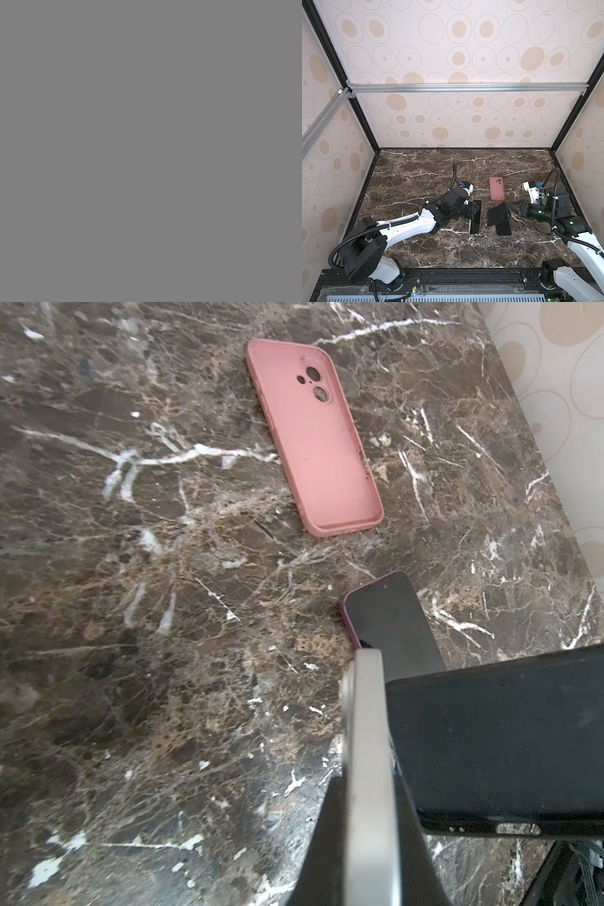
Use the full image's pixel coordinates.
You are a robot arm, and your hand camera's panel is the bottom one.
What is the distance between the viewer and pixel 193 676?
7.99 inches

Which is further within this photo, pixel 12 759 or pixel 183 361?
pixel 183 361

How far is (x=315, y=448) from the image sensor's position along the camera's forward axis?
271 mm

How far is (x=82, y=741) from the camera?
0.590 feet

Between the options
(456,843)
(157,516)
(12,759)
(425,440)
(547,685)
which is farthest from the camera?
(425,440)

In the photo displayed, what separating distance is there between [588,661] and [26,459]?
27.5cm

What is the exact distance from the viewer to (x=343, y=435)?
0.29m

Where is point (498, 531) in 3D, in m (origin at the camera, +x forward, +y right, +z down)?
(0.354, 0.225, -0.078)

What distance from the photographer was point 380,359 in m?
0.34

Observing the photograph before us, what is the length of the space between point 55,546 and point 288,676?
13.6 cm

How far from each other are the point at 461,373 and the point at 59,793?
20.35 inches

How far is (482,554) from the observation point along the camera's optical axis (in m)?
0.33

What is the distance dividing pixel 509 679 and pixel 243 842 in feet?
0.53

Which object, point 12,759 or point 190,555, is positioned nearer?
point 12,759

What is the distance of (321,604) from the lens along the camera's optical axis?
244 mm

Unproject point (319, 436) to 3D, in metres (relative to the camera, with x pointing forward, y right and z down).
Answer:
(0.277, 0.016, -0.127)

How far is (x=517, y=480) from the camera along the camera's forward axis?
0.40 m
